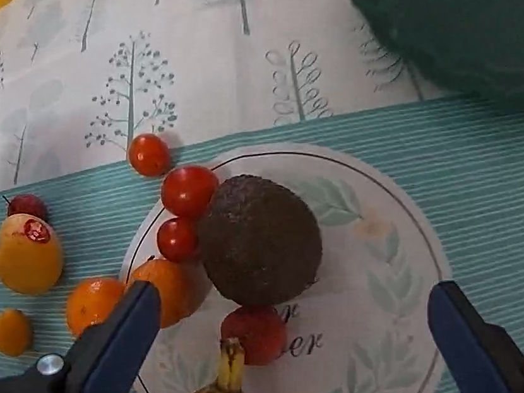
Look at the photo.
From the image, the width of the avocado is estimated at 0.060 meters.
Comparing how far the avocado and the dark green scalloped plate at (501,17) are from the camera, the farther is the dark green scalloped plate.
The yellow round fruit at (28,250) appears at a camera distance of 0.199 meters.
